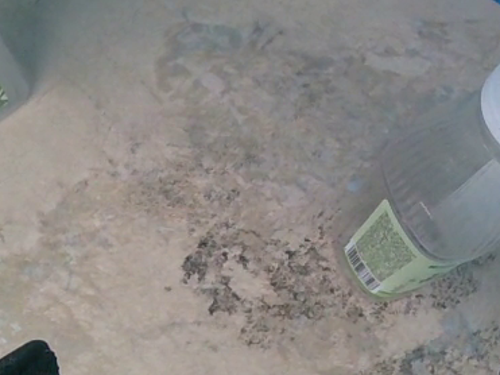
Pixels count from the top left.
1. If I wanted my jaws lined up with the taller bottle at (x=448, y=205), how far would I slide sideways? (Unit: inches) Tell me briefly.
2.5 inches right, roughly.
2. Work out how far the taller bottle at (x=448, y=205) is from the camera's viewpoint. (Unit: inches) Answer in a sentence.
Its depth is about 7.7 inches.
